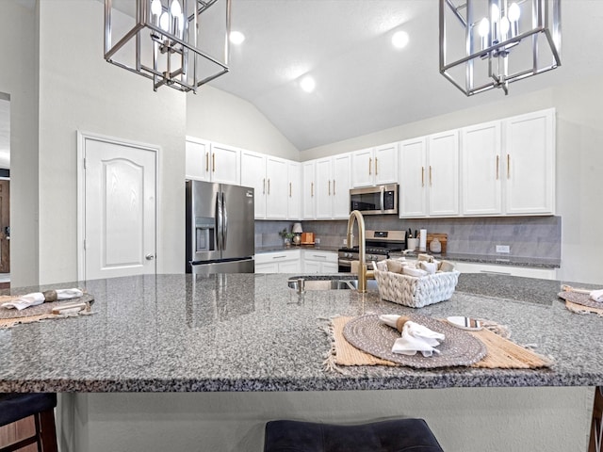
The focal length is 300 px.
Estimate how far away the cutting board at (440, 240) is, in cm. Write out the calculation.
Opposite edges: (437, 232), (437, 253)
Physical size ≈ 26.4 cm
Size in pixels = 253 − 232 = 21 px
Distance from the camera = focal length × physical size / size in pixels = 300 × 26.4 / 21 = 377.1 cm
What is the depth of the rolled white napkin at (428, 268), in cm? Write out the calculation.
Opposite edges: (418, 264), (437, 267)
Physical size ≈ 8.0 cm
Size in pixels = √((437 − 418)² + (267 − 264)²) = 19 px
Distance from the camera = focal length × physical size / size in pixels = 300 × 8.0 / 19 = 126.3 cm
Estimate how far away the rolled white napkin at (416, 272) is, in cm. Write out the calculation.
Opposite edges: (402, 269), (428, 274)
Physical size ≈ 10.4 cm
Size in pixels = √((428 − 402)² + (274 − 269)²) = 26 px
Distance from the camera = focal length × physical size / size in pixels = 300 × 10.4 / 26 = 120.0 cm
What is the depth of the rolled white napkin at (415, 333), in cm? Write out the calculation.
Opposite edges: (380, 321), (443, 334)
Physical size ≈ 16.1 cm
Size in pixels = √((443 − 380)² + (334 − 321)²) = 64 px
Distance from the camera = focal length × physical size / size in pixels = 300 × 16.1 / 64 = 75.5 cm
